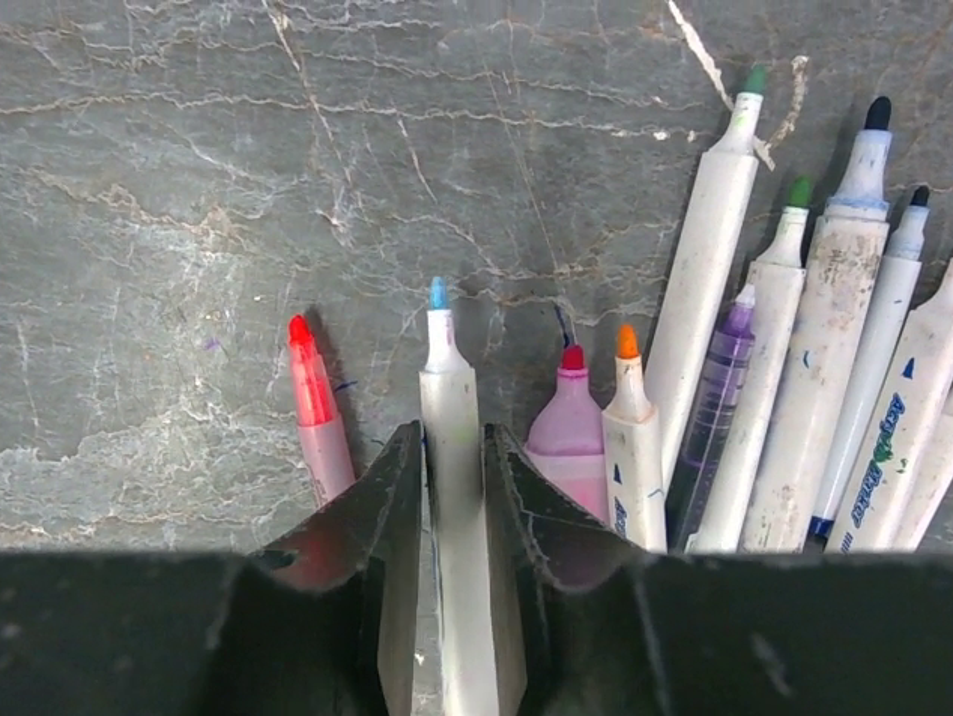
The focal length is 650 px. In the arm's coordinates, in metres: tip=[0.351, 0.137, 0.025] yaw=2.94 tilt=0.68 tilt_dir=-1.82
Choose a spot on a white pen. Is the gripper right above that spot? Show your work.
White pen: at (447, 378)
Where the gripper would land: (454, 436)
Gap right in the image ≈ -0.001 m
Gap up in the image ≈ 0.015 m
Image right, in the arm's axes = (cos(yaw), sin(yaw)) = (cos(2.94), sin(2.94)) = (-0.980, 0.200)
Image up, in the arm's axes = (-sin(yaw), cos(yaw)) = (-0.200, -0.980)
Move = gap right × image right + gap up × image up = -0.001 × (-0.980, 0.200) + 0.015 × (-0.200, -0.980) = (-0.002, -0.015) m
New position = tip + move = (0.351, 0.137) + (-0.002, -0.015) = (0.349, 0.122) m
Distance to move = √((-0.002)² + (-0.015)²) = 0.015 m
Lined up (within 0.02 m)? 0.015 < 0.02, so yes
